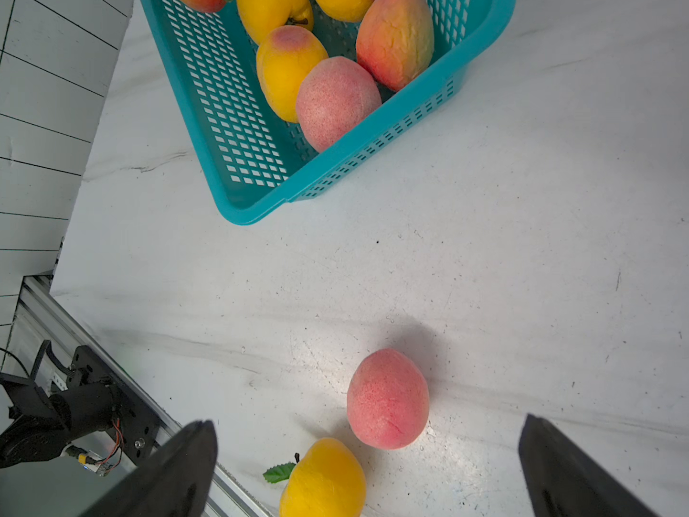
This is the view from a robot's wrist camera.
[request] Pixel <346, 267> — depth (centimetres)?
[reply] That's 34.3 cm.
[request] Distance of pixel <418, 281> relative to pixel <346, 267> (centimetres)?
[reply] About 7.9 cm.
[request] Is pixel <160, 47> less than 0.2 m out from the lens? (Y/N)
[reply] N.
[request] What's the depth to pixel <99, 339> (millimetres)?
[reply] It's roughly 521 mm from the lens.
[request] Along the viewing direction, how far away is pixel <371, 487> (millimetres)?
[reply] Somewhere near 321 mm.
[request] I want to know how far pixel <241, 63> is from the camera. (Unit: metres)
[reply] 0.405 m.
